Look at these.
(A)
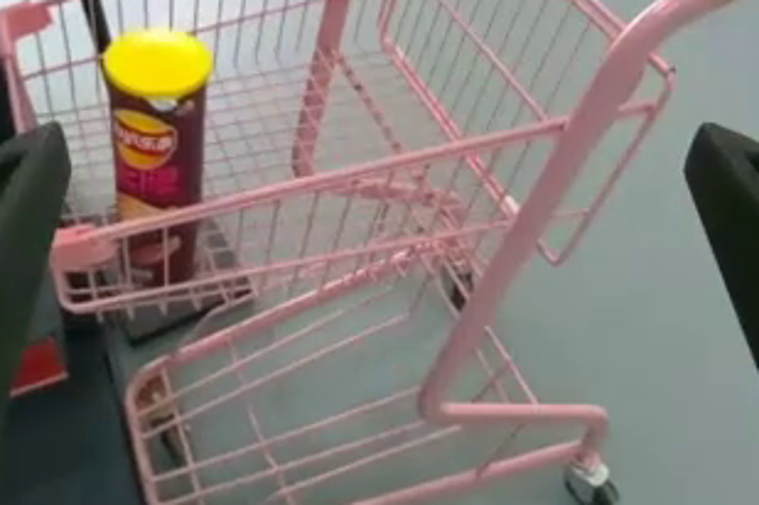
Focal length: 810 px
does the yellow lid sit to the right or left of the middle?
left
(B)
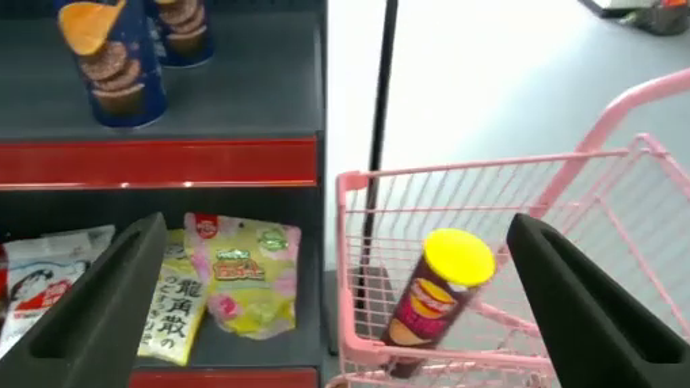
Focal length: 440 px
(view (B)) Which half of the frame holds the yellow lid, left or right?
right
